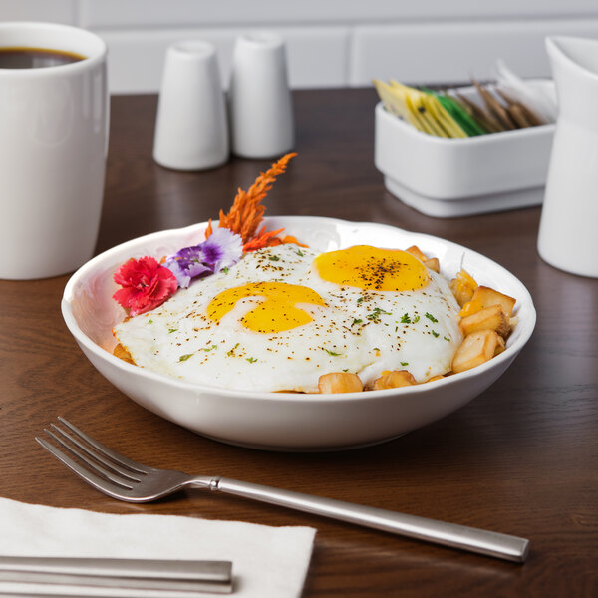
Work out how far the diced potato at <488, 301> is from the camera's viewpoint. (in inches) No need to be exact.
24

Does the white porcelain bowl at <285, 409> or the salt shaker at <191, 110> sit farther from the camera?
salt shaker

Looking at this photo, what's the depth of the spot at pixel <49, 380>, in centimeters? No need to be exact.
61

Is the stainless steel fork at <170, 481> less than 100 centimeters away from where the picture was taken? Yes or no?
Yes.

